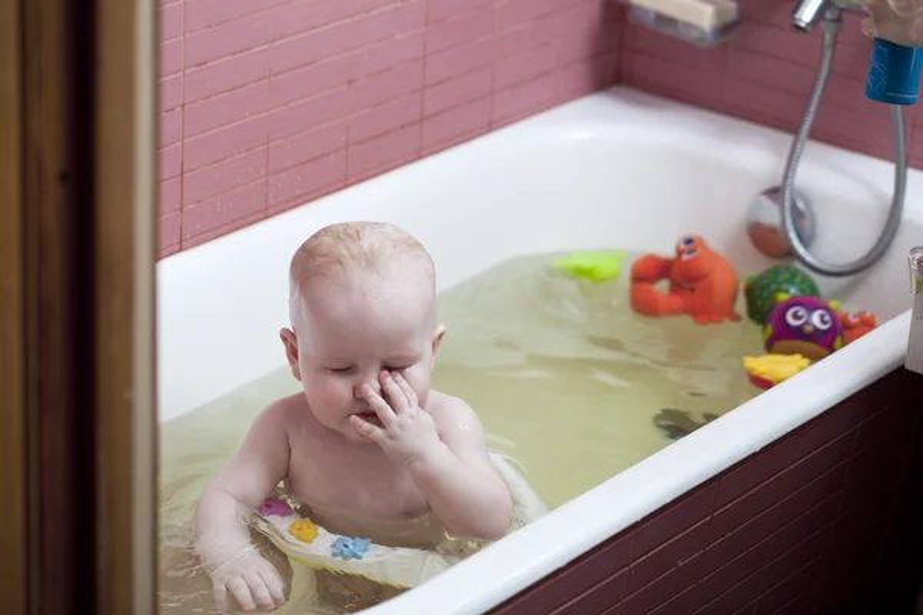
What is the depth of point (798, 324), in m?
2.425
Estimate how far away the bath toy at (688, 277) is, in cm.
256.1
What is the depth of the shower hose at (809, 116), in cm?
248.0
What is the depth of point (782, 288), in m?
2.526
